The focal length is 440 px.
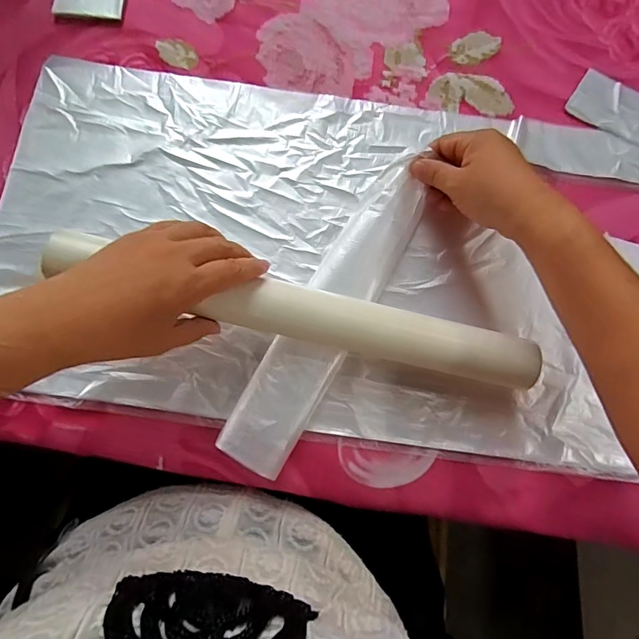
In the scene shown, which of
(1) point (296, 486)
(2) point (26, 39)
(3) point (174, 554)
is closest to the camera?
(3) point (174, 554)

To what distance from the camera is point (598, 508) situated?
0.35m

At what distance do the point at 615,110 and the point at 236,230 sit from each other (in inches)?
14.32

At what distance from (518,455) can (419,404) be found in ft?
0.28

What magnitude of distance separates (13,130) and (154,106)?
0.400 ft

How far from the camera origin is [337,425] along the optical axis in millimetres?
350

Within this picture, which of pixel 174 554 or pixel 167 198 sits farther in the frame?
pixel 167 198

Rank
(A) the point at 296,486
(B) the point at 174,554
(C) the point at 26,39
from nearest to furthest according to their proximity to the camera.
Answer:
1. (B) the point at 174,554
2. (A) the point at 296,486
3. (C) the point at 26,39

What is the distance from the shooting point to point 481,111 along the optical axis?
1.279 feet

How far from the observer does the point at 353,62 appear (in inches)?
15.41

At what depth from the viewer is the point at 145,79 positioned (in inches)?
15.01

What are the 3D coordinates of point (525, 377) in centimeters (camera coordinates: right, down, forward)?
(15.2, 4.2, 32.8)

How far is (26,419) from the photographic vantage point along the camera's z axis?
1.142ft

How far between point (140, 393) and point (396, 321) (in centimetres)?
21.0

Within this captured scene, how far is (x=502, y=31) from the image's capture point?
0.40 m

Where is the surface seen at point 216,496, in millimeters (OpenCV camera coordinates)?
(-83, 140, 364)

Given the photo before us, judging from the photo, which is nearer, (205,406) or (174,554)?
(174,554)

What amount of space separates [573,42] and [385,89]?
0.19m

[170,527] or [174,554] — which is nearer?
[174,554]

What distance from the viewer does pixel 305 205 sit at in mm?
374

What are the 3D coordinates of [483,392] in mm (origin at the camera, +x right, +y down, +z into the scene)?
(131, 57, 356)

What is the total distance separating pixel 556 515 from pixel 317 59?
0.44m

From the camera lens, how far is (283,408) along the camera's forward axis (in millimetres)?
334
